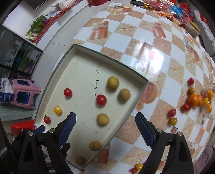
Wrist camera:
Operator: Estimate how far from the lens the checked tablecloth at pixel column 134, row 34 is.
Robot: ~7.7 inches
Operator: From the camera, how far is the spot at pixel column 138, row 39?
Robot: ~7.6 inches
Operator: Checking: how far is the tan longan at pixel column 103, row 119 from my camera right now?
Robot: ~6.2 inches
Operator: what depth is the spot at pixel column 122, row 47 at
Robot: ~7.8 inches
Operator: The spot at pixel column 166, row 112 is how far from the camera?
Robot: ~6.2 inches
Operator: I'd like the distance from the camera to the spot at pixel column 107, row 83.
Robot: ~7.3 inches
